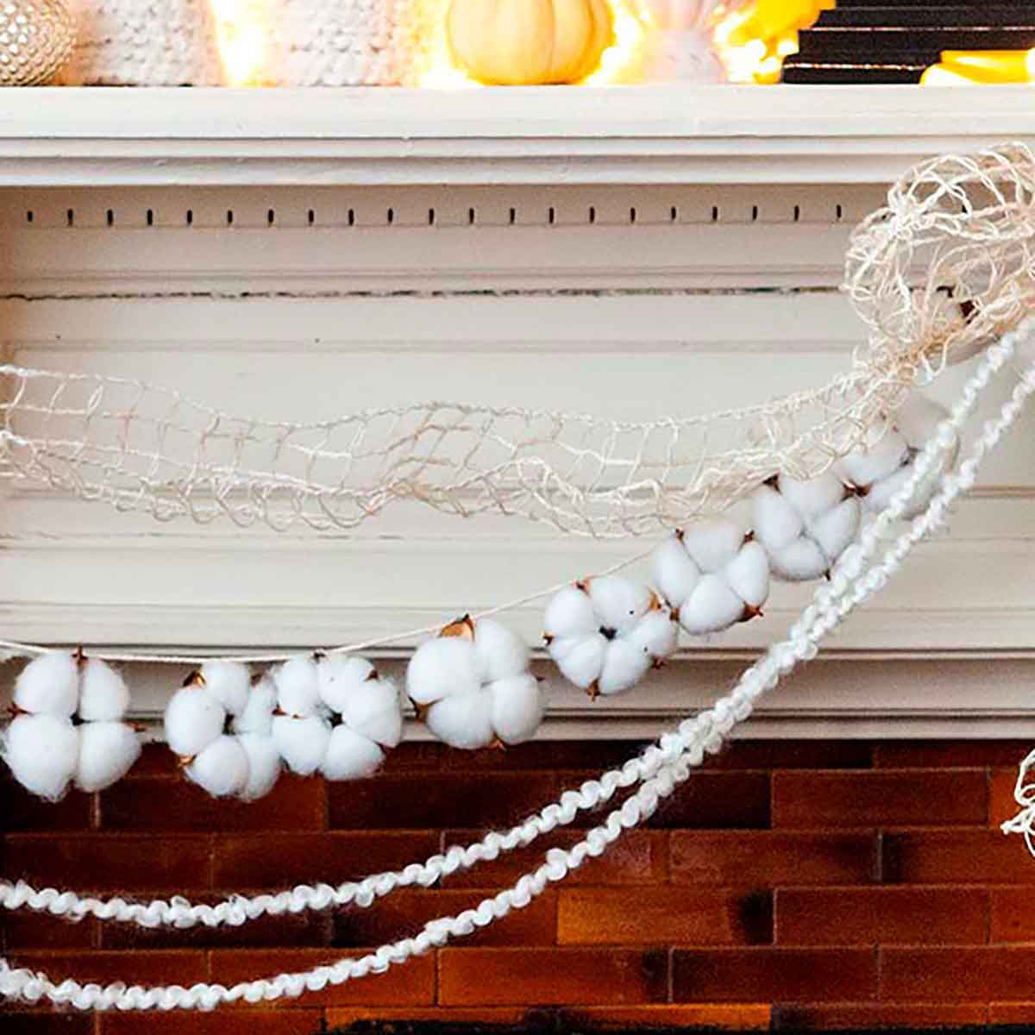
Input: Depth reading at the cotton boll located at x=916, y=436?
(a) 3.03 m
(b) 1.46 m
Output: b
